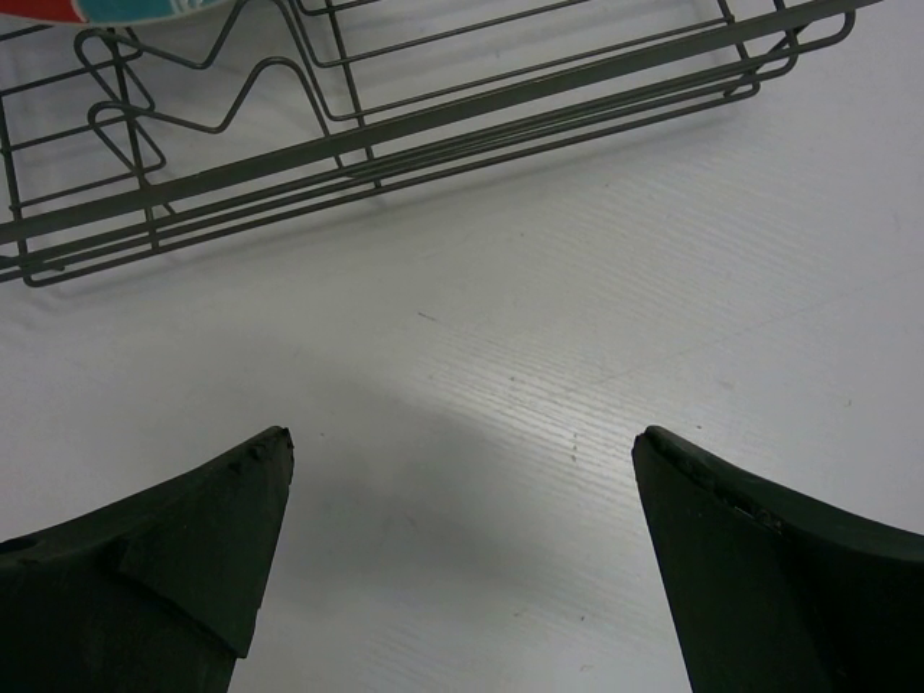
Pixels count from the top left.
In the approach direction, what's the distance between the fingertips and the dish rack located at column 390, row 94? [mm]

The dish rack located at column 390, row 94 is 212 millimeters ahead.

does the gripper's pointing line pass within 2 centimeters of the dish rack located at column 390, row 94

No

